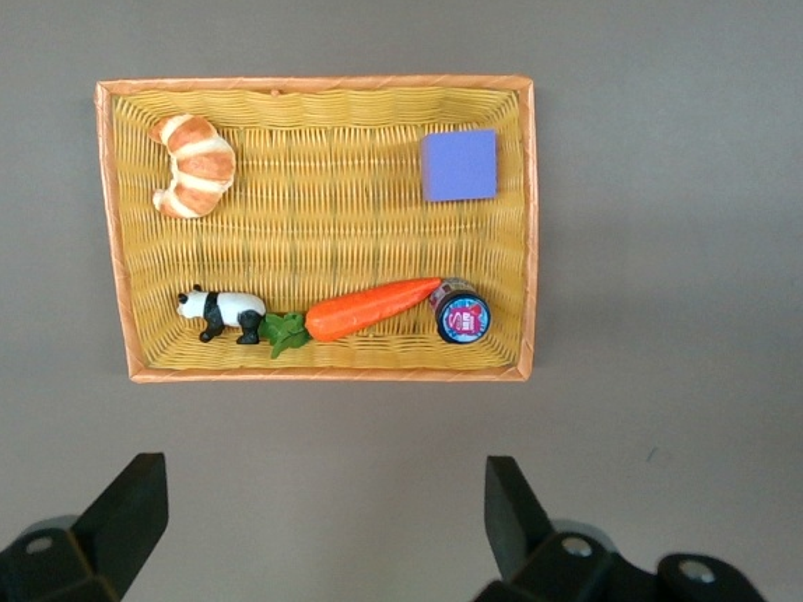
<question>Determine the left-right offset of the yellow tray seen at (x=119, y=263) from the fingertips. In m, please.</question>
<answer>left 0.217 metres</answer>
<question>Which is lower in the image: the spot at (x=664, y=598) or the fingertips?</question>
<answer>the spot at (x=664, y=598)</answer>
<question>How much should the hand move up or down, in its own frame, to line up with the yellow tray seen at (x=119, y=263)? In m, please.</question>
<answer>up 0.050 metres</answer>
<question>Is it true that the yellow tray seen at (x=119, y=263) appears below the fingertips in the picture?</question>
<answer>no</answer>
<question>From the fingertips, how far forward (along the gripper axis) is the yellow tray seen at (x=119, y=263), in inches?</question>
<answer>13.8 inches</answer>
